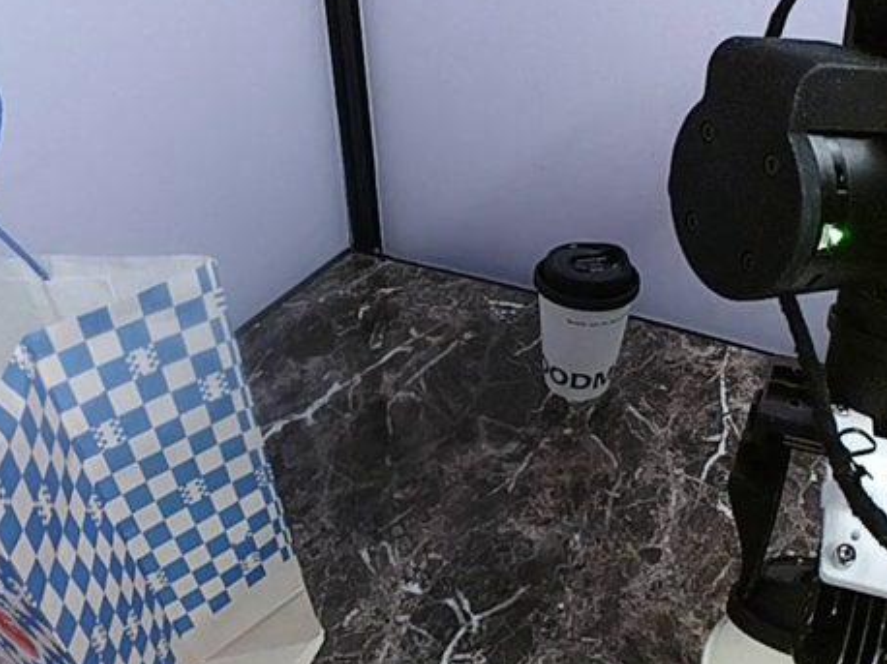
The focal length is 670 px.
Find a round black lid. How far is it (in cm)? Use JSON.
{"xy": [587, 277], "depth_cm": 50.4}
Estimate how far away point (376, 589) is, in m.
0.43
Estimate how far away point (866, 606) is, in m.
0.14
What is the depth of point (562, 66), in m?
0.64
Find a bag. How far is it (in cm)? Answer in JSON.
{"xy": [24, 438], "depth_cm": 18.9}
